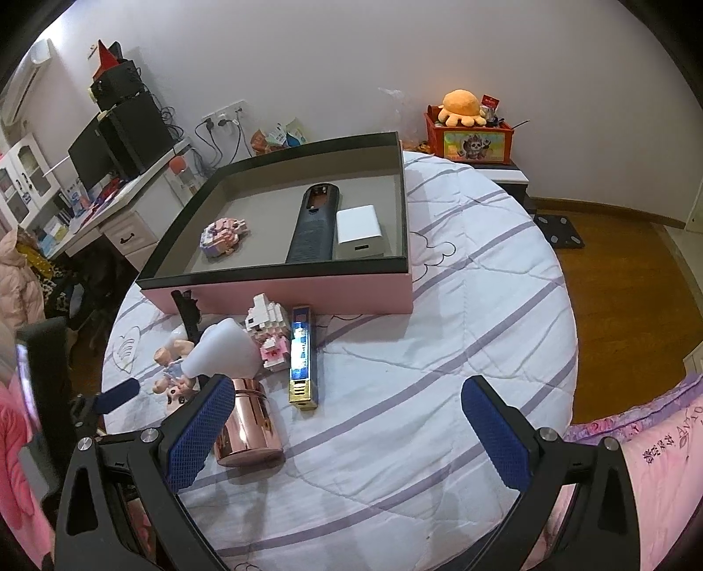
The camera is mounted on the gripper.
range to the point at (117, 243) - 35.2 inches
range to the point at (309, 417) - 6.9 inches
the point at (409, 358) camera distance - 7.3 inches
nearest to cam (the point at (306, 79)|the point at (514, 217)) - the point at (514, 217)
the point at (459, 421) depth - 5.9 inches
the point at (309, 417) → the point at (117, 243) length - 51.1 inches
